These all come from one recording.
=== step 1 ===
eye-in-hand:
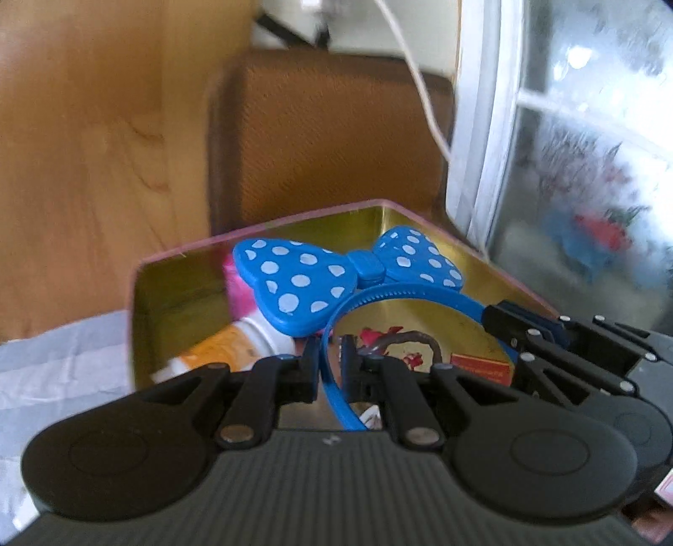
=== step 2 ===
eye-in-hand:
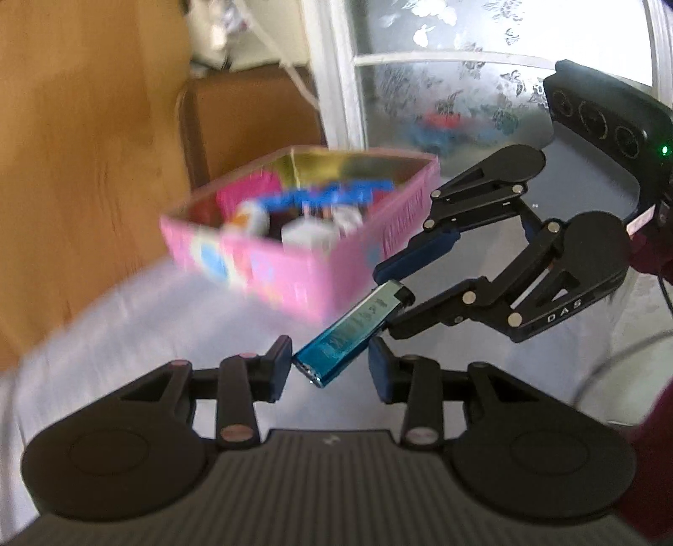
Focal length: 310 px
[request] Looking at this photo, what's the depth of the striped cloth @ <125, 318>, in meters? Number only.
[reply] 0.324
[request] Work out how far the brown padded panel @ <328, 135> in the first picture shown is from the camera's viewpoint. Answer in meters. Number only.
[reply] 0.328
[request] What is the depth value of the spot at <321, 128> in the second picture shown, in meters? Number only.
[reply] 0.694
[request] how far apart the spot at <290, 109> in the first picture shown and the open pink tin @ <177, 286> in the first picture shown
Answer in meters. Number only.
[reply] 0.213
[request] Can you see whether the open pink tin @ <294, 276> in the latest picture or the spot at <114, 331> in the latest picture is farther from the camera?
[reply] spot at <114, 331> in the latest picture
